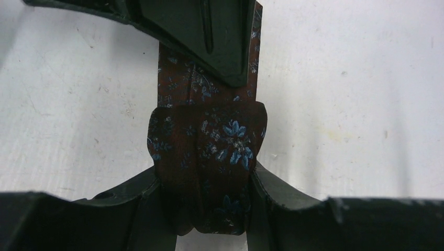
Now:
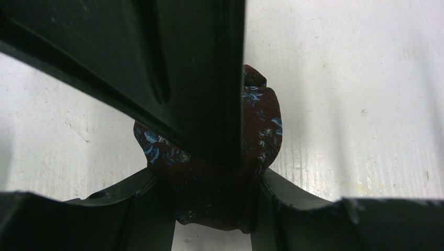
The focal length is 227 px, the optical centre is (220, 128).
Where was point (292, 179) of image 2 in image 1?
[274, 116]
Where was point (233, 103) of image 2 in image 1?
moved
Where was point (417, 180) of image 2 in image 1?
[378, 138]
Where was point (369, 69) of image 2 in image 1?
[353, 41]
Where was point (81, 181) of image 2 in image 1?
[77, 81]
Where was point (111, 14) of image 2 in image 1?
moved
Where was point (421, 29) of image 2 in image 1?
[399, 20]
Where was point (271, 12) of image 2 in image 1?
out of view
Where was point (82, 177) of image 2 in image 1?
[80, 78]
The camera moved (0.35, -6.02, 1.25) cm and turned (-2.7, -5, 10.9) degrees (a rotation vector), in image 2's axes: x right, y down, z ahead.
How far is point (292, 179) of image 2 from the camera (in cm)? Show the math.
In image 1: (274, 116)
Lens distortion: small
Corrected for the turn = (274, 116) rotated by (2.7, 5, -10.9) degrees = (291, 93)
Shift in y = 93 - 179 = -86 px
Pixels from centre = 93 - 128 = -35 px
Depth = (focal length · move down - pixels from centre · move ahead) / shift = (227 · (-6.02) - (-35) · 1.25) / (-86) = (-1366.54 - (-43.75)) / (-86) = -1322.79 / (-86) = 15.4 cm
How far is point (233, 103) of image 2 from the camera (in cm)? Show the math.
In image 1: it moved, so can't triangulate
Estimated depth ≈ 6.7 cm
